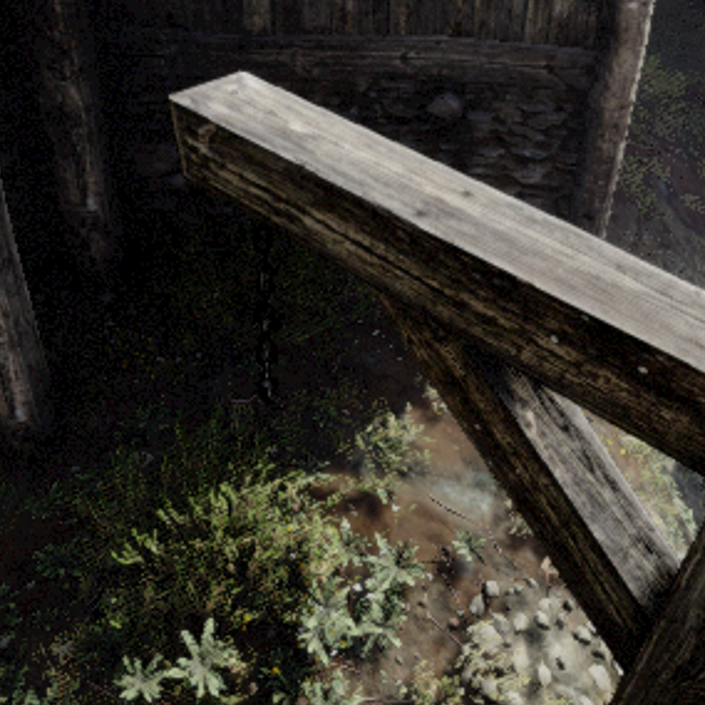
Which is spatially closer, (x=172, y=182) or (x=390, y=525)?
(x=390, y=525)

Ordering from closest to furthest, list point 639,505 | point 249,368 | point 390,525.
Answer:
point 639,505
point 390,525
point 249,368

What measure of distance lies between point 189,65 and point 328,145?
5911 mm

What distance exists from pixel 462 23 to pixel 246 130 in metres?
5.84

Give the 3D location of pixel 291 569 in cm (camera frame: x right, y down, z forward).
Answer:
(-37, 149, 610)

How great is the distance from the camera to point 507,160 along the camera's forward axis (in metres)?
7.66

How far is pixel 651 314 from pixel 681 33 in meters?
16.7

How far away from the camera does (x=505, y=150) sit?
7.59 m

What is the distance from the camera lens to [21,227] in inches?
316

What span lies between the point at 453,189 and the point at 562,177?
22.5ft

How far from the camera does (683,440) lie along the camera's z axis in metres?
1.20

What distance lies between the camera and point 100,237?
7753 millimetres

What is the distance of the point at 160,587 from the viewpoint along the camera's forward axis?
5.98 meters

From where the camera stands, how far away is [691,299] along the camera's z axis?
4.01 ft

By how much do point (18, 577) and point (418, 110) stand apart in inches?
190

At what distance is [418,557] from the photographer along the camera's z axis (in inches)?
245

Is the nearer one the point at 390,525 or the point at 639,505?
the point at 639,505

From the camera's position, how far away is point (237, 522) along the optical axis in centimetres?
636

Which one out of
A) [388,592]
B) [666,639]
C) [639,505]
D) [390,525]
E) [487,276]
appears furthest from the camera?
[390,525]

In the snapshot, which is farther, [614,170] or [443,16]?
[614,170]

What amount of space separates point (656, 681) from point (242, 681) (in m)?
4.49

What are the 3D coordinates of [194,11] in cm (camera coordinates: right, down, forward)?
(-128, -286, 660)

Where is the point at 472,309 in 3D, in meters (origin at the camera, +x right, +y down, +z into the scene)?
(0.21, -0.08, 1.36)
